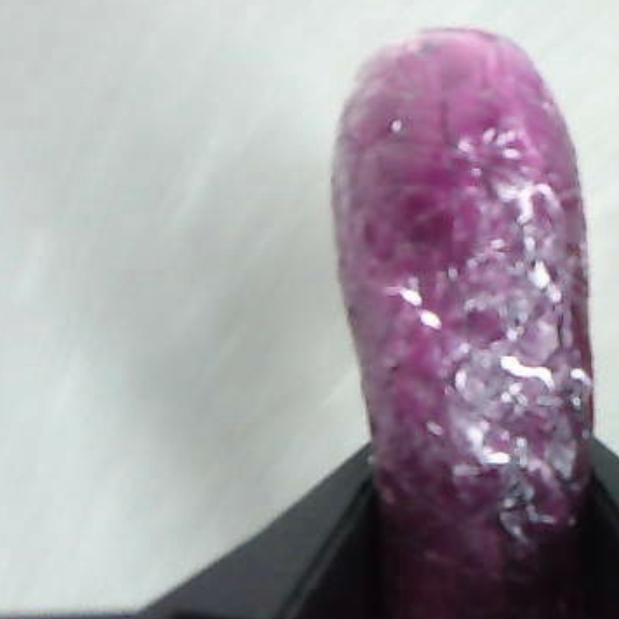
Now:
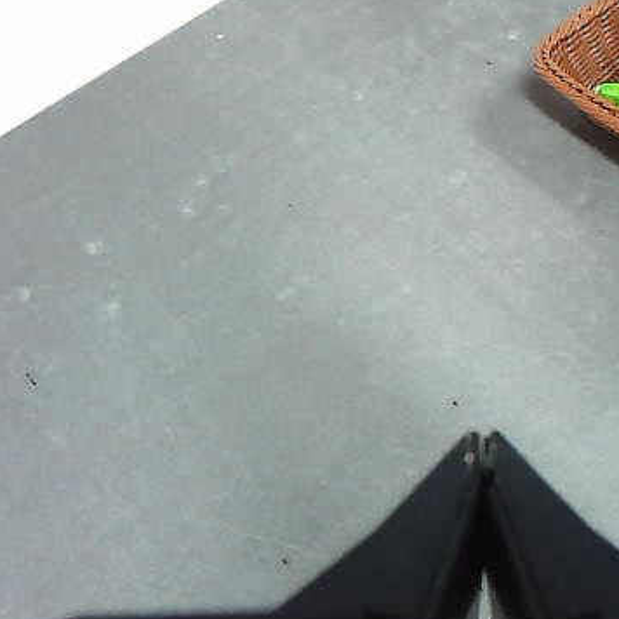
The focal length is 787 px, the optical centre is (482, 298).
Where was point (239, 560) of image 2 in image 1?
out of view
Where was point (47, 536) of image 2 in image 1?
out of view
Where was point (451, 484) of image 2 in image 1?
on the gripper
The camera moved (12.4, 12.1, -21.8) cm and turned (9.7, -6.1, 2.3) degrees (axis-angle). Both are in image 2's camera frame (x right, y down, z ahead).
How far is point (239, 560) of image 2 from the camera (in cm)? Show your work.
Match in image 1: out of view, so can't triangulate
Depth by eye ≈ 50.0 cm
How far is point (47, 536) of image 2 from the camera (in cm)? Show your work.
Match in image 1: out of view, so can't triangulate
Depth by eye ≈ 52.7 cm
